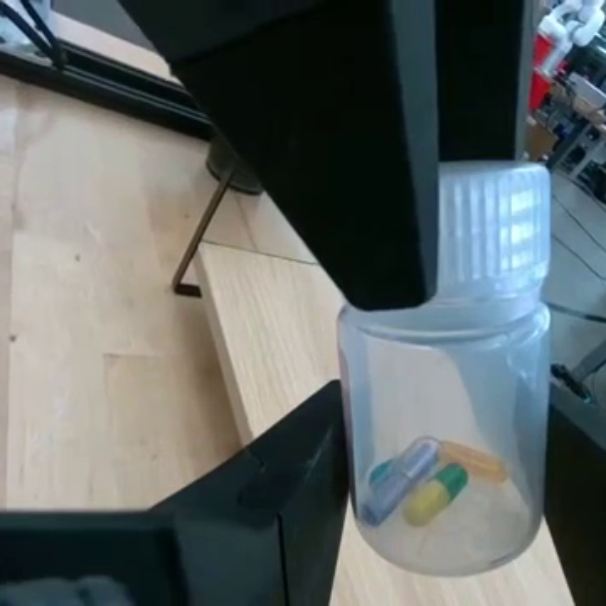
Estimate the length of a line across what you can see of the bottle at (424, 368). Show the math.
Real span ≈ 3.3 cm
Edges: (340, 368), (547, 368)
Apparent span = 547 − 340 = 207 px
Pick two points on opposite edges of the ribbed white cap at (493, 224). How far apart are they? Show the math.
Real span ≈ 2.0 cm
Edges: (493, 162), (493, 297)
Apparent span = 297 − 162 = 135 px
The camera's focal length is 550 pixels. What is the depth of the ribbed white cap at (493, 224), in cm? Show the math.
Distance = focal length × real span / apparent span = 550 × 2.0 / 135 = 8.1 cm
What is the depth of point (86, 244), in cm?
37.7
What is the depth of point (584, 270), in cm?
413.2
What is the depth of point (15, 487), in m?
0.246
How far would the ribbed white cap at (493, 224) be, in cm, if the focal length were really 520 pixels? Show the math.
Distance = focal length × real span / apparent span = 520 × 2.0 / 135 = 7.7 cm
